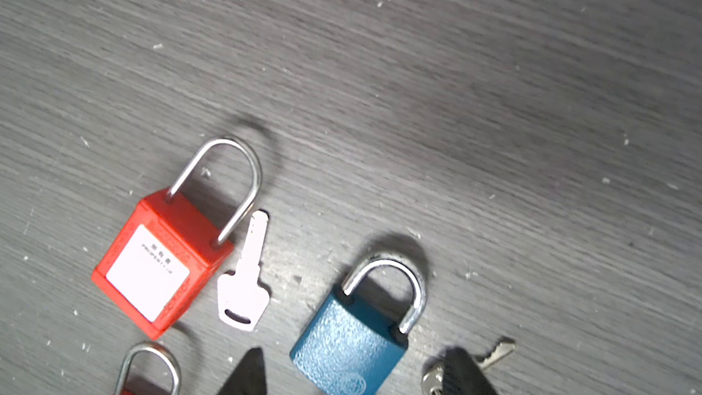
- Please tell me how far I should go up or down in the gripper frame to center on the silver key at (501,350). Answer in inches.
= down 2.0
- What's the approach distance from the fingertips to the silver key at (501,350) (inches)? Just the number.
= 1.6
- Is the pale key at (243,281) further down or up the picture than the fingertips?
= Up
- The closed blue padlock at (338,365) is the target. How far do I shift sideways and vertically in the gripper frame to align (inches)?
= left 0.3, then down 2.2
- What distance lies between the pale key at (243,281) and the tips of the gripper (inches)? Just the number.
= 3.6
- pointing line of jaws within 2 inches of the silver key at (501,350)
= No
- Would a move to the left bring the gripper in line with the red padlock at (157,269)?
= Yes
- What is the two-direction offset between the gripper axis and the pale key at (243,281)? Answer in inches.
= left 2.0, then down 1.6
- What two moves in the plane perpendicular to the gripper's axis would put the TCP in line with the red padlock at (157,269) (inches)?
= left 3.2, then down 1.0
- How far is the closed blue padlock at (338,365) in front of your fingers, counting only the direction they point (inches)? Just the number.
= 1.5
